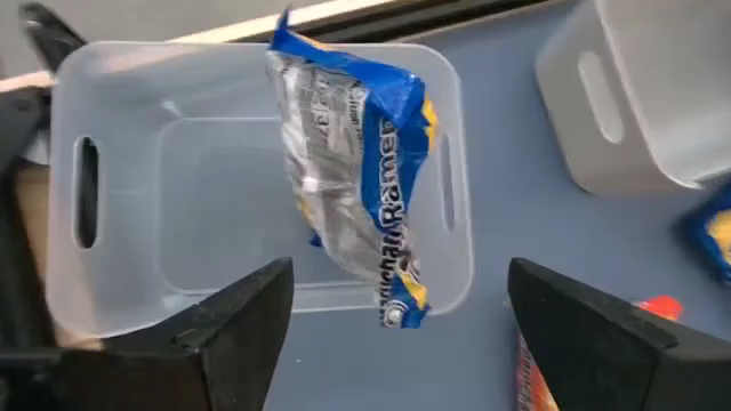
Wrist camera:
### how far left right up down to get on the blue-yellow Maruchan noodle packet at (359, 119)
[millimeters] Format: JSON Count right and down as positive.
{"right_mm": -13, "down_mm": -41}

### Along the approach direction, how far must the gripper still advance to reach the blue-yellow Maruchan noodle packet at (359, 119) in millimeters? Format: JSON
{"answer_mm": 28}

